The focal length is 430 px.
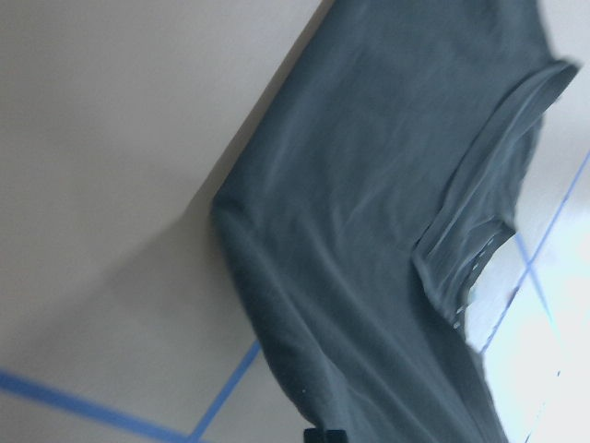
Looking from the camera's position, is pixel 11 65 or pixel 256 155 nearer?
pixel 11 65

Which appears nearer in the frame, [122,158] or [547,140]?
[122,158]

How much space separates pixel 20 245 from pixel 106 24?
0.407 ft

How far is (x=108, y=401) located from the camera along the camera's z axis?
27.3cm

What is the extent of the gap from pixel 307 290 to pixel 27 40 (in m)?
0.237

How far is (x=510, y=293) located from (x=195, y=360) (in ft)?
1.618

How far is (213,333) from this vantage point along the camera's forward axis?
31.1 centimetres

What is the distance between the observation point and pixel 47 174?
0.223 m

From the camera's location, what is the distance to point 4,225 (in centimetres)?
21.8

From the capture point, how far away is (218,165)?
281 millimetres

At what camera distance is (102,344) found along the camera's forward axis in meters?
0.265

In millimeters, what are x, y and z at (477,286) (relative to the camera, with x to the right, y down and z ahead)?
(232, 80, 546)

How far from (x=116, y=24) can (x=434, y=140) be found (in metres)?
0.298

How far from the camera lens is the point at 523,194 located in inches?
22.40

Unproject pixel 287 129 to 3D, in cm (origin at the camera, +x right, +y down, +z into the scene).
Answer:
(-0.6, -6.6, 30.1)

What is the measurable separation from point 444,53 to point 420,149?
0.089m

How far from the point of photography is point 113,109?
236 mm

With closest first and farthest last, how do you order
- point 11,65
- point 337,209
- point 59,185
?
point 11,65 → point 59,185 → point 337,209

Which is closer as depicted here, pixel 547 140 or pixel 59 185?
pixel 59 185

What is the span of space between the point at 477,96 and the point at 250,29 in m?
0.275

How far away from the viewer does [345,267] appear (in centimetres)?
36.8

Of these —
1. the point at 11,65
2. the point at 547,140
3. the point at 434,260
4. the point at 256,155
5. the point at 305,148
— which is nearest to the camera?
the point at 11,65

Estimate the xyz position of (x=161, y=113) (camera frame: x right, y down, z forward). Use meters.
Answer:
(-0.079, -0.065, 0.252)
